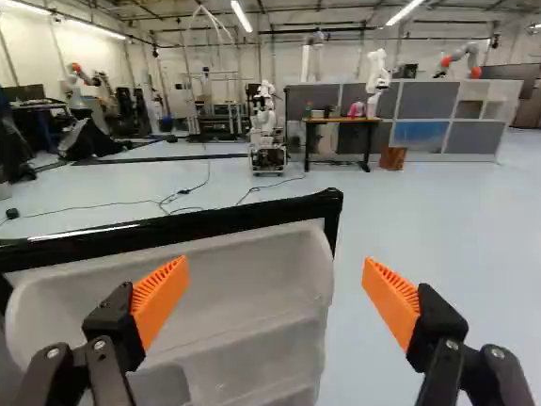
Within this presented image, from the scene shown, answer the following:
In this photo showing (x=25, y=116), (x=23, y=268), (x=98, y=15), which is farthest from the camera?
(x=98, y=15)

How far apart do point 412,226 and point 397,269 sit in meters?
0.662

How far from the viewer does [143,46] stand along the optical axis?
7.425m

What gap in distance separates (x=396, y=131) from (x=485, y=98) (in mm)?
1284

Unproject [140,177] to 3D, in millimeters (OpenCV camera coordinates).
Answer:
(-1861, -357, 3298)

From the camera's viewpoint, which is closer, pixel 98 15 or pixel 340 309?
pixel 340 309

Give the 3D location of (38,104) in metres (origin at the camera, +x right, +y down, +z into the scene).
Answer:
(-4.734, -2.011, 4.662)

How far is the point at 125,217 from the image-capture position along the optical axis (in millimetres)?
2177

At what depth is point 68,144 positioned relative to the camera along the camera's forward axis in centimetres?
409.1

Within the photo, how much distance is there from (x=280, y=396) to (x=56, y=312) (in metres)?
0.375

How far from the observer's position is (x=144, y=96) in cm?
741.5

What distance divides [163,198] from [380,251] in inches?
88.13

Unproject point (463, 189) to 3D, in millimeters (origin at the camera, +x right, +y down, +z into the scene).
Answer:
(2225, -149, 2501)

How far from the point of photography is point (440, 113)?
3.301 metres

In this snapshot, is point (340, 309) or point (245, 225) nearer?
point (245, 225)

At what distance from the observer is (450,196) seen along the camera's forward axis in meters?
2.350

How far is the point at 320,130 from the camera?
3.595 m

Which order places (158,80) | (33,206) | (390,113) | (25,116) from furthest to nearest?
(158,80), (25,116), (390,113), (33,206)

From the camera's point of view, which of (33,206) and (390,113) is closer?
(33,206)

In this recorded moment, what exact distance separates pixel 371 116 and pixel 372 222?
187.2 cm

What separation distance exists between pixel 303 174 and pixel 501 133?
3.147 metres

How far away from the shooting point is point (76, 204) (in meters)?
2.462

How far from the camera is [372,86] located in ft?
9.160
